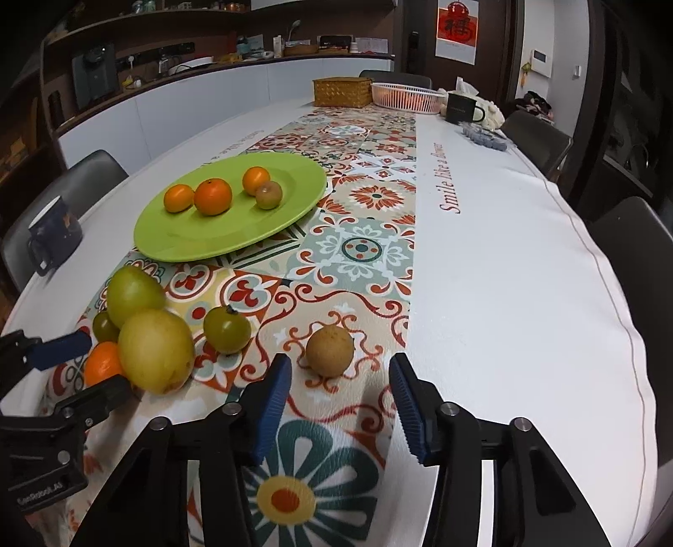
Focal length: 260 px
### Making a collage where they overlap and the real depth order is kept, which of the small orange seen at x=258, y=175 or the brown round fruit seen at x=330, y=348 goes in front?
the brown round fruit

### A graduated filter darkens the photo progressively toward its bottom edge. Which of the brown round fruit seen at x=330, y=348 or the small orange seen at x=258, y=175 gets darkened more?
the brown round fruit

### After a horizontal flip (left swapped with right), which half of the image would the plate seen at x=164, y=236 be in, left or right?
right

